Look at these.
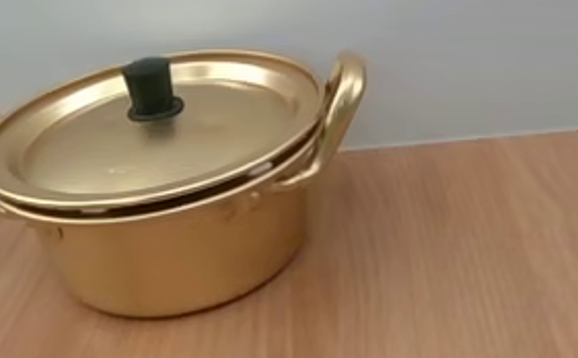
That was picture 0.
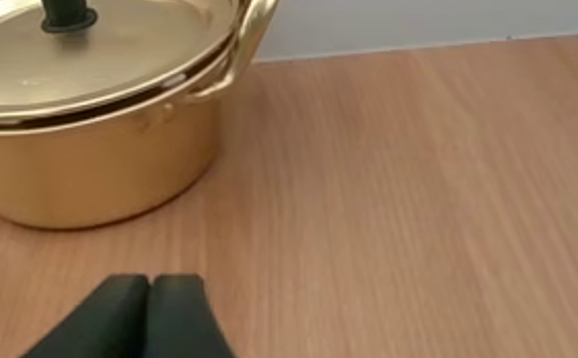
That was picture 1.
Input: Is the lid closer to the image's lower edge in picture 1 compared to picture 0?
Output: no
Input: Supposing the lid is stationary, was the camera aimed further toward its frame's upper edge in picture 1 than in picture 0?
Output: no
